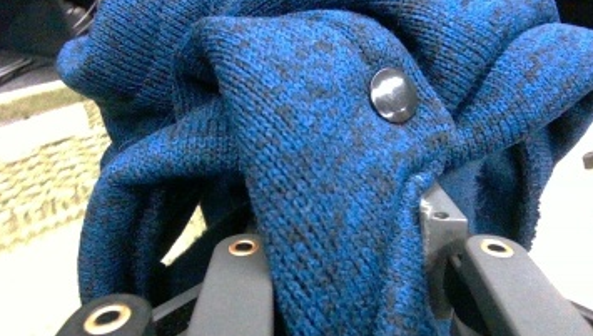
1. Tell me the distance from the camera to the surface at column 253, row 305.
[a] 28.3 cm [b] 17.0 cm [c] 6.1 cm [d] 10.2 cm
c
2. Find the depth of the surface at column 371, row 174.
[a] 15.1 cm [b] 3.5 cm [c] 31.3 cm [d] 7.3 cm
d
3. I'd like the distance from the camera to the garment located at column 338, row 218.
[a] 14.2 cm [b] 6.9 cm [c] 3.4 cm
b
4. Estimate the distance from the camera to the metal snap button located at column 393, row 94.
[a] 2.2 cm [b] 4.2 cm [c] 14.6 cm [d] 7.8 cm
d
5. Could you estimate how far the surface at column 353, row 149 is from the camera?
[a] 11.3 cm [b] 7.3 cm
b
6. the depth at the surface at column 316, row 25?
[a] 16.0 cm [b] 3.7 cm [c] 1.8 cm [d] 7.7 cm
d
7. Find the distance between the surface at column 314, row 159 and the camera.
[a] 7.1 cm [b] 3.2 cm
a
